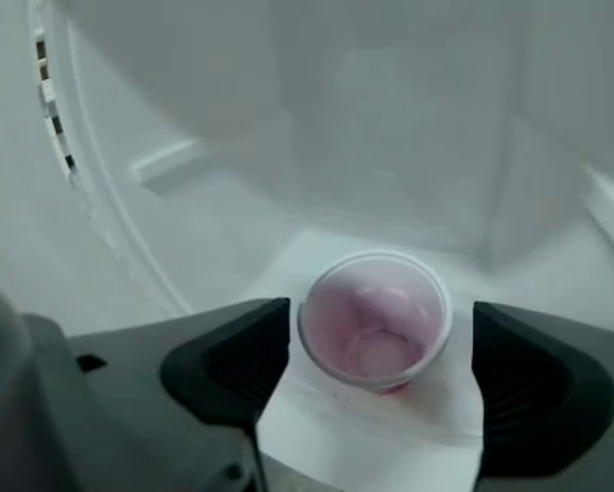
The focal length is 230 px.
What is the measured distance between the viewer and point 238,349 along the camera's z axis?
0.223ft

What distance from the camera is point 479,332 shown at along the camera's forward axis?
0.214 ft

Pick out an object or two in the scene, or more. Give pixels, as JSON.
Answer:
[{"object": "white ledge", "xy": [369, 453]}]

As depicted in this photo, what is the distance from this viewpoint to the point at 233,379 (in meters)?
0.066

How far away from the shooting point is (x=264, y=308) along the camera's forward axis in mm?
88
